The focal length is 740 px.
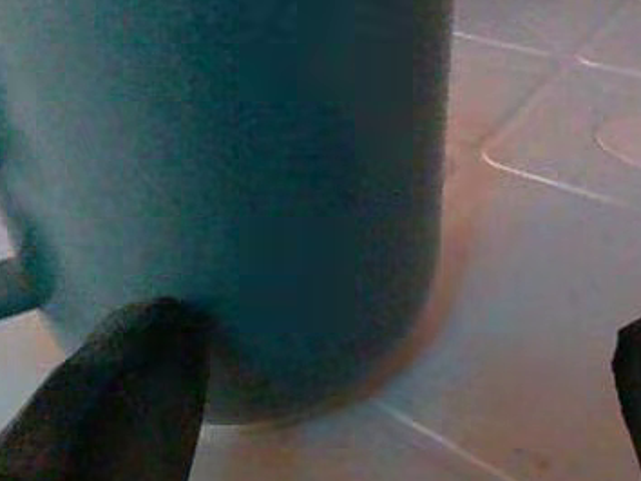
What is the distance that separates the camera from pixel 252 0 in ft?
0.285

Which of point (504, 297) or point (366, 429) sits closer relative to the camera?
point (366, 429)

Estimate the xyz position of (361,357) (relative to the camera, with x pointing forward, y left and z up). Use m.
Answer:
(0.136, -0.008, -0.022)

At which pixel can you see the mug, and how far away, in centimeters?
(192, 122), 9.3 centimeters

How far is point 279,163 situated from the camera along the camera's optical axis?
0.100m

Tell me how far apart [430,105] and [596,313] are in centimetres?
6.6

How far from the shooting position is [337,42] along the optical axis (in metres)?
0.095

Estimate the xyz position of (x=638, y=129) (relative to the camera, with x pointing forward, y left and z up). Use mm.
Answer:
(234, -103, 36)

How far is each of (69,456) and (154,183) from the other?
42 mm

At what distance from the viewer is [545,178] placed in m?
0.210

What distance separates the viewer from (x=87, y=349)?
8.2 cm

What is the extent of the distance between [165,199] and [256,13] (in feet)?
0.089

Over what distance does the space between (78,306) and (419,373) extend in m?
0.065

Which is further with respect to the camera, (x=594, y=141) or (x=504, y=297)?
(x=594, y=141)

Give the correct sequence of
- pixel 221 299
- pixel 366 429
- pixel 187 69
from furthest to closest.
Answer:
1. pixel 366 429
2. pixel 221 299
3. pixel 187 69

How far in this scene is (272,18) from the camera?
0.089 m

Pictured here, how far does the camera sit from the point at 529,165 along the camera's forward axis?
21.8cm

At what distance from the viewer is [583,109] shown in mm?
251
